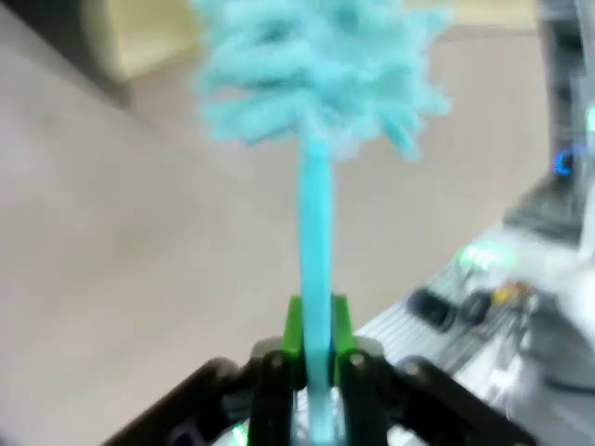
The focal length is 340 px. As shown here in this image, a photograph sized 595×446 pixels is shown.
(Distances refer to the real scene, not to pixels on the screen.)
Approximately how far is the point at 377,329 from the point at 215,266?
518mm

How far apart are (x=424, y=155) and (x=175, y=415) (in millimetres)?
455

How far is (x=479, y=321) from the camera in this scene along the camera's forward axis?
95.8cm

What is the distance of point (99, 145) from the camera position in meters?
0.265

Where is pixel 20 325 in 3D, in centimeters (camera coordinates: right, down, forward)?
(-30.3, 10.6, 26.5)

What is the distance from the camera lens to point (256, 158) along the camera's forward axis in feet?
1.124

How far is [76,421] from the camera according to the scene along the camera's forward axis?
0.323 m

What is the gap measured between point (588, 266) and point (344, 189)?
57.2cm

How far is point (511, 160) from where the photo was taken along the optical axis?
574 millimetres

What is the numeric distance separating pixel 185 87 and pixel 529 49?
68.3 centimetres

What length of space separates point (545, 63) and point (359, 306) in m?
0.696

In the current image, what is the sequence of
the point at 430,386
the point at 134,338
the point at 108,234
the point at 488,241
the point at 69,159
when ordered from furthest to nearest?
1. the point at 488,241
2. the point at 134,338
3. the point at 108,234
4. the point at 69,159
5. the point at 430,386

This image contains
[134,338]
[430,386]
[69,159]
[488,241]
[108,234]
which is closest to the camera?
[430,386]

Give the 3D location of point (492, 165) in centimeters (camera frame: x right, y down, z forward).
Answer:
(35.5, -11.6, 54.4)

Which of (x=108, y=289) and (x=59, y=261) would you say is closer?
(x=59, y=261)

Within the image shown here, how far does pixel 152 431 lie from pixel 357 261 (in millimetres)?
394

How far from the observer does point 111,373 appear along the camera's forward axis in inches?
13.09

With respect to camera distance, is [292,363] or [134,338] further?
[134,338]

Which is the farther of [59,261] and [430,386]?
[59,261]

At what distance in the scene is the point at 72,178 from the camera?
26.2 centimetres

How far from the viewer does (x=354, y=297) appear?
0.470 metres

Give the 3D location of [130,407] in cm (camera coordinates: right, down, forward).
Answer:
(-21.9, 23.2, 35.6)

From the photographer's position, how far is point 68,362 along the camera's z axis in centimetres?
30.3
